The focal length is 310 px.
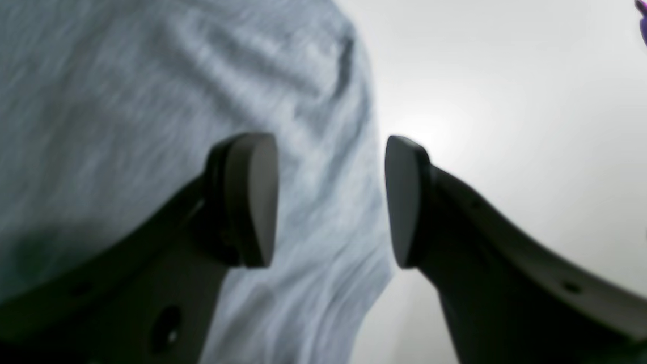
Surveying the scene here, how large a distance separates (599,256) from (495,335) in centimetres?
38.6

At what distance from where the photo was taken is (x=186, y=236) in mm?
74

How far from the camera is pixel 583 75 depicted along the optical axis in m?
0.36

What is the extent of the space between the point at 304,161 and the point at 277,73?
6.1 cm

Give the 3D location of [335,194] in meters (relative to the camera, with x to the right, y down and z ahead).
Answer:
(0.008, 0.008, 0.215)

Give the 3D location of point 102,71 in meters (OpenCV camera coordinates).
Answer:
(-0.116, -0.058, 0.165)

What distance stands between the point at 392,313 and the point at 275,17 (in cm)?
22.7

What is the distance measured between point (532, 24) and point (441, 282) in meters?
0.38

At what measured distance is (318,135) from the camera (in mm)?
214

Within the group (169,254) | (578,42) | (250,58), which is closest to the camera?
(169,254)

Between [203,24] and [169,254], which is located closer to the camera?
[169,254]

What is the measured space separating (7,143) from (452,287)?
0.656 ft

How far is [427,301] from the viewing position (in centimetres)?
24.5

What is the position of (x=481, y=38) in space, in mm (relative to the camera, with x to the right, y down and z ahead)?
(157, -143, 303)

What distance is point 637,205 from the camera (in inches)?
14.63

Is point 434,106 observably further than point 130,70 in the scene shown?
Yes

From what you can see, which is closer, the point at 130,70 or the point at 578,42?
the point at 130,70

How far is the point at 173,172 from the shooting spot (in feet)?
0.57

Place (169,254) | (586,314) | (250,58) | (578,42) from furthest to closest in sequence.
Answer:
(578,42) > (250,58) > (169,254) > (586,314)

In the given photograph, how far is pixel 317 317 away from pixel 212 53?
0.575ft

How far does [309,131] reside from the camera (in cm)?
21.1

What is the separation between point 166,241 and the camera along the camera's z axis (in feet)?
0.22

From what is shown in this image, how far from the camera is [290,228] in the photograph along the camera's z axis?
196 mm
